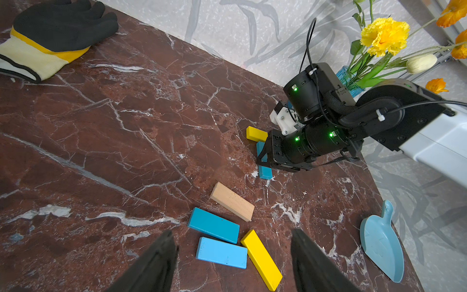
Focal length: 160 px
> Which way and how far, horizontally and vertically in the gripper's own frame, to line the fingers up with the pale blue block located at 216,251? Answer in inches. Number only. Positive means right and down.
-1.0, 7.0
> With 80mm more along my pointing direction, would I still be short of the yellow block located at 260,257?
yes
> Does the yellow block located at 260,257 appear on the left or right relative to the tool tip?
right
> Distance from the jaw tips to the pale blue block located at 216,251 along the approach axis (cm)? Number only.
10.2
